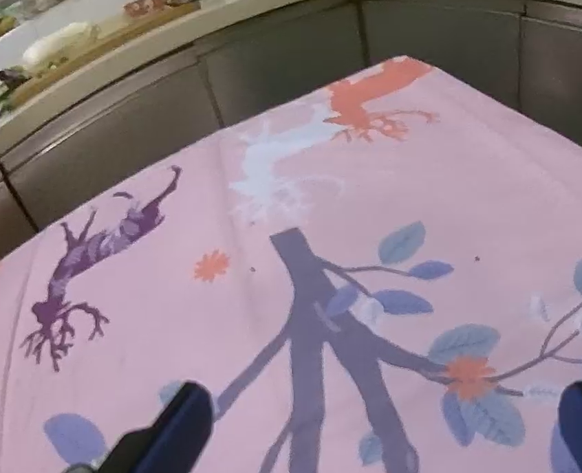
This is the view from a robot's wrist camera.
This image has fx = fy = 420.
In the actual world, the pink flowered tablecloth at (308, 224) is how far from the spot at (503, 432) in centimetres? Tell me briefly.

It comes to 20.3 cm.

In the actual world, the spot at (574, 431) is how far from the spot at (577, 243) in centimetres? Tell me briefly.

It comes to 20.0 cm.

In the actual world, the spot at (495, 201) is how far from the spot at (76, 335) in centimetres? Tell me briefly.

It comes to 34.4 cm.

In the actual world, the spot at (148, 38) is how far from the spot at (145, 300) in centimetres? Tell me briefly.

It comes to 49.7 cm.

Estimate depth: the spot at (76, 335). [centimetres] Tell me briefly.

The spot at (76, 335) sits about 30.8 cm away.

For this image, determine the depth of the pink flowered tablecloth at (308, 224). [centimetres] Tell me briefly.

32.2 cm or so.

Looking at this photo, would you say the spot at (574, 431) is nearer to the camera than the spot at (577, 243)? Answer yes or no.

yes

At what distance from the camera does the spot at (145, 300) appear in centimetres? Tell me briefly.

Close to 31.1 cm.

